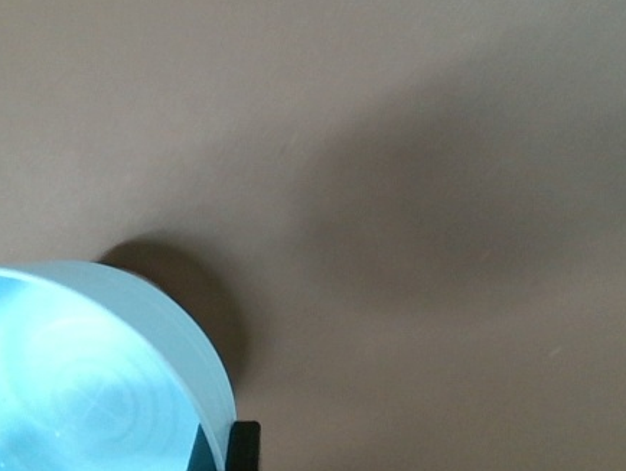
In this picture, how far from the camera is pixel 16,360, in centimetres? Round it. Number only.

19

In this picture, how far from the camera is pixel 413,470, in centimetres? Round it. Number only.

32

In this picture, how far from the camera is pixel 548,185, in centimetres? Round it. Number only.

26

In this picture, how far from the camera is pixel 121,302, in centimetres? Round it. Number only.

15

